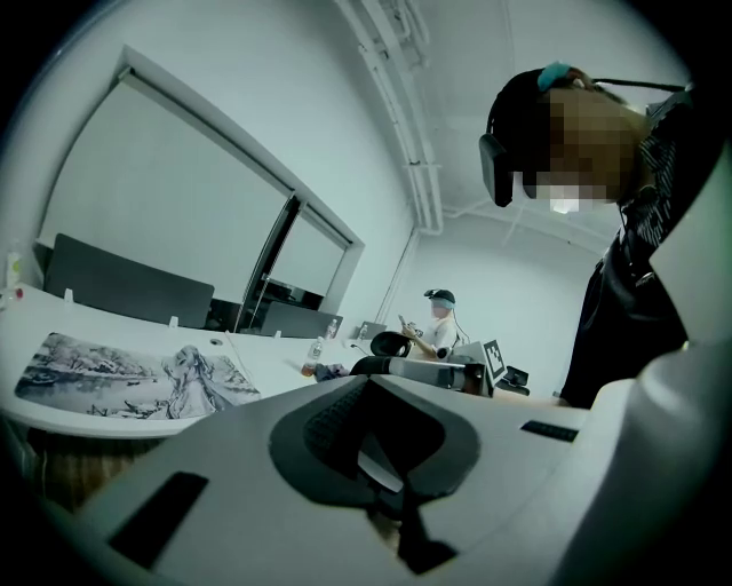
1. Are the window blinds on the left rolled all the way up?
No, the blinds are pulled down over the windows.
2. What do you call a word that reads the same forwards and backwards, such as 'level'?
A palindrome
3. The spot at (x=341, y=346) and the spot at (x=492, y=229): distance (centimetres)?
259 centimeters.
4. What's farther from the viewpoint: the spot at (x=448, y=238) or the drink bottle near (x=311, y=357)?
The spot at (x=448, y=238).
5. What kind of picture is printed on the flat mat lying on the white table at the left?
A grey landscape scene with water
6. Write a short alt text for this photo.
A fisheye view of a white room where two people wearing headgear are near white tables.
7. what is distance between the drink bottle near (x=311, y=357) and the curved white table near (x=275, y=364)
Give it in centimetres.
19 centimeters.
